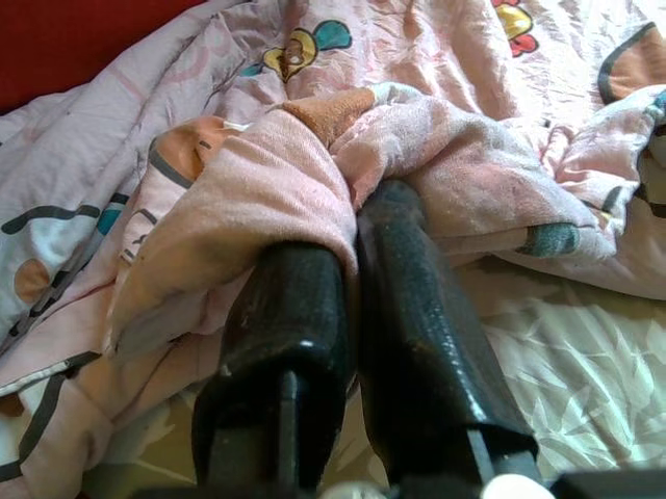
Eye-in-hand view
I'd like the distance from the camera to the surface at x=10, y=165. (in centimeters)

approximately 34.7 centimeters

I'd like the distance from the camera to the surface at x=288, y=69. (in centimeters)

approximately 46.3 centimeters

I'd like the distance from the camera to the surface at x=635, y=278. (in centimeters)

approximately 31.8 centimeters

I'd like the distance from the camera to the surface at x=219, y=430. (in centimeters)

approximately 6.6 centimeters

I'd like the distance from the camera to the surface at x=46, y=195. (in centimeters)

approximately 33.8 centimeters

I'd like the distance from the camera to the surface at x=212, y=476. (in centimeters)

approximately 6.0 centimeters

